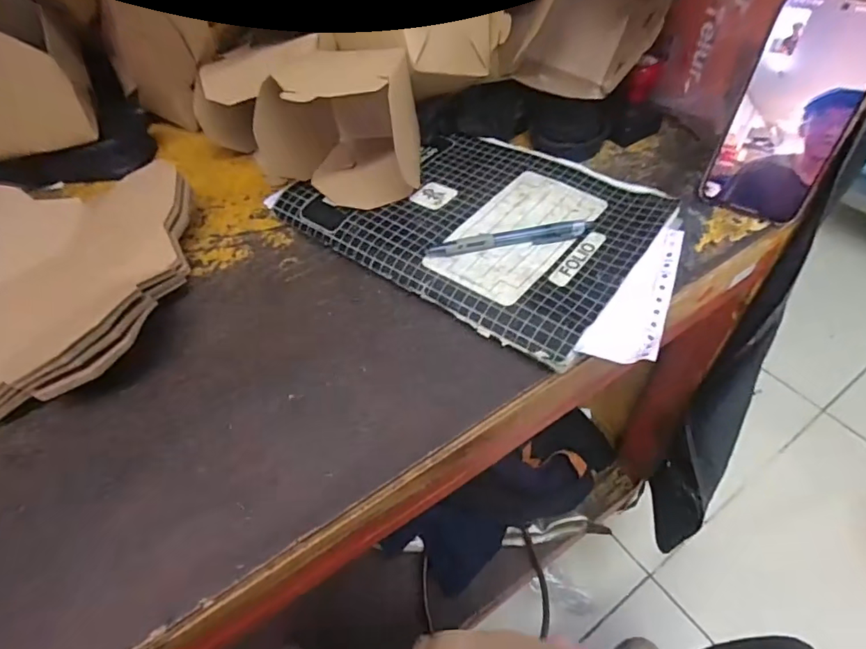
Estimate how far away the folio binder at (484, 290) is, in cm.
45.0
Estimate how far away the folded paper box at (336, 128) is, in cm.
45.9
